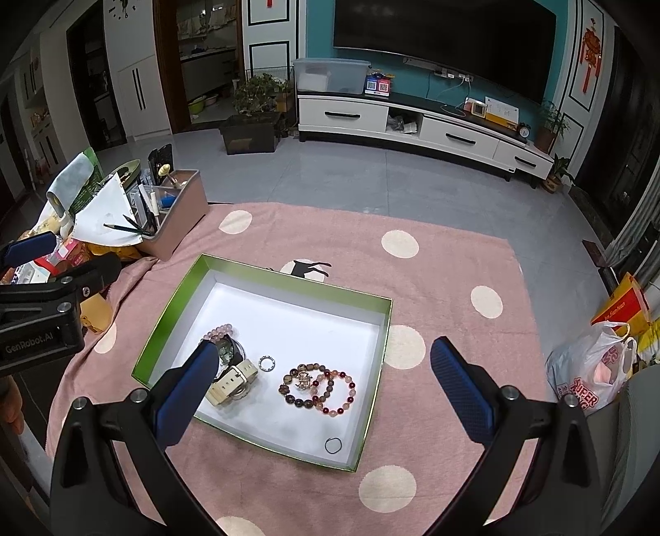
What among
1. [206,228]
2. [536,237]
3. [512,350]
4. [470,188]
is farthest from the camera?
[470,188]

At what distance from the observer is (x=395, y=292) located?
1.301ft

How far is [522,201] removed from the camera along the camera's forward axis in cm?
142.8

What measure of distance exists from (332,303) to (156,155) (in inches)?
17.46

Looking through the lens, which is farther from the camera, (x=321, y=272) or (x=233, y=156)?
(x=233, y=156)

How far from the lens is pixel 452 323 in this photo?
36.2 cm

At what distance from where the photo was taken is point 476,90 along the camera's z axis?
1.321m

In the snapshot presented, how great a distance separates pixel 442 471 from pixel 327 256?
0.388m

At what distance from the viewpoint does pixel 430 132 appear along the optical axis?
4.783ft

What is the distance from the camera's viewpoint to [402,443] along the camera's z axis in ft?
0.831

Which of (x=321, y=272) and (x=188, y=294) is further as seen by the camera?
(x=321, y=272)

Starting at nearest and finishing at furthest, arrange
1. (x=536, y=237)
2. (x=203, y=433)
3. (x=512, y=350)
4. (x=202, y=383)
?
(x=202, y=383) → (x=203, y=433) → (x=512, y=350) → (x=536, y=237)

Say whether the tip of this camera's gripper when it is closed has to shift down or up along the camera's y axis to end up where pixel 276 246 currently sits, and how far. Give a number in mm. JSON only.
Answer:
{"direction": "up", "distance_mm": 76}

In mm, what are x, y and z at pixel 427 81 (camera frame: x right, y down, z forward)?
(752, -1385, 1402)

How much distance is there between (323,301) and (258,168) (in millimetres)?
1372

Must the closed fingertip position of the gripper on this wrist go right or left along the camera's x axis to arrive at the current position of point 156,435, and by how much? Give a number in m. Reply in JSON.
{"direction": "left", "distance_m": 0.054}

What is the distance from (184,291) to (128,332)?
15.7cm

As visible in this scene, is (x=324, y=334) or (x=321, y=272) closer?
(x=324, y=334)

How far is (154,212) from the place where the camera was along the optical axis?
15.31 inches

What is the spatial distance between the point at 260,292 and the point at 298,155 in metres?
1.443

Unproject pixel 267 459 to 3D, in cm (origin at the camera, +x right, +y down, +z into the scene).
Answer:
(-7.2, 23.3, 23.8)

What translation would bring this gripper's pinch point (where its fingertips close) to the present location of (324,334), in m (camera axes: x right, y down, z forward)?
(-0.003, 0.057, 0.218)

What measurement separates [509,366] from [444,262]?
0.748ft

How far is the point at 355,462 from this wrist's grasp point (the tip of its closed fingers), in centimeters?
16.3

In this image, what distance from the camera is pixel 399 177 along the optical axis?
1449 mm

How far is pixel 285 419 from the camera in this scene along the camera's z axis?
272 millimetres

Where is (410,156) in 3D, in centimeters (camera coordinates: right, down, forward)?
(60.7, -80.8, 163.9)
